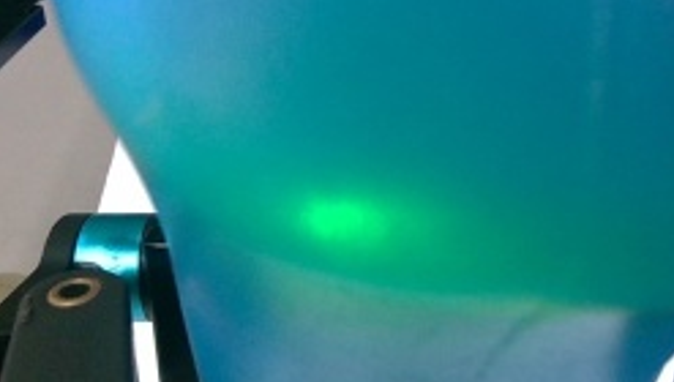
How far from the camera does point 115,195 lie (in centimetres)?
29.9

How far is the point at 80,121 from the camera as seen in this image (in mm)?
1161

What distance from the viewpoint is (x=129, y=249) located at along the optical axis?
0.086 metres

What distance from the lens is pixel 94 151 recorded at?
1.117 m

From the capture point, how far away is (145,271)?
87 millimetres

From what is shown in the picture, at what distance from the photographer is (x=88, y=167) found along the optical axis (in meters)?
1.091

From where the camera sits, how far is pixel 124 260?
0.086 m

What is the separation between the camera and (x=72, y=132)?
114.0cm

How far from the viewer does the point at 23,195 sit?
3.437 feet
